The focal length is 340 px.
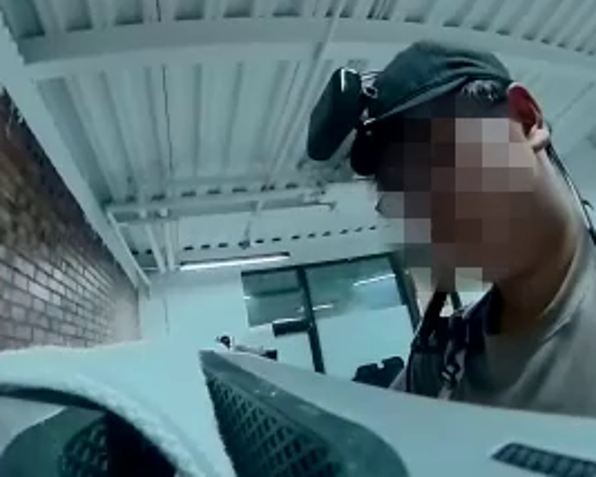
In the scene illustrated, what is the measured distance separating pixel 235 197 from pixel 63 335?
1.82m

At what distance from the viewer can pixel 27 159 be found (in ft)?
3.31

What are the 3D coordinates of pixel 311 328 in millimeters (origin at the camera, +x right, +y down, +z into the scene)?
(214, 1273, 4901)

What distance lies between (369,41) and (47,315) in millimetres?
1979

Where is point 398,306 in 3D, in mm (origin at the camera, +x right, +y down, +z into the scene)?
(1579, 1063, 5509)

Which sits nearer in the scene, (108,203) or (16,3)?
(16,3)

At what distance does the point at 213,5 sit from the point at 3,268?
1.39m

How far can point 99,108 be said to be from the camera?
1.61 metres

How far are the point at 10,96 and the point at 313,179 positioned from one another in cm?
243.7

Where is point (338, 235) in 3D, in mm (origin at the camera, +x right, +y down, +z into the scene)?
(608, -47, 5291)

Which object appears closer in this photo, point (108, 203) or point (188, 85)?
point (188, 85)

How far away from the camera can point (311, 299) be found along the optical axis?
5.03m

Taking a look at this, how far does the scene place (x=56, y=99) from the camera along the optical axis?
4.672ft

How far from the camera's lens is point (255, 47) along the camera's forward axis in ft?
4.47

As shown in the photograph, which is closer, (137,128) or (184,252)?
(137,128)

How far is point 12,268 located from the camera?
0.87 m

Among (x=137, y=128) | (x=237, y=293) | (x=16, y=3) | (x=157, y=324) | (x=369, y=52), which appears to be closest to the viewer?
(x=16, y=3)

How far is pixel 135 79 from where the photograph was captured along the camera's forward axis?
150.5 centimetres

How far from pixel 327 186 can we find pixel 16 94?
2220 millimetres

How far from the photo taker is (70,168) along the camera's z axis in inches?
61.83

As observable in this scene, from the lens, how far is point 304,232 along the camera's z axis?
4.96 metres

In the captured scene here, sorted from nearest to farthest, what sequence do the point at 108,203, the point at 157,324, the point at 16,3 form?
the point at 16,3 < the point at 108,203 < the point at 157,324

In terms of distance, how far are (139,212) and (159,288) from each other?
1.88 meters
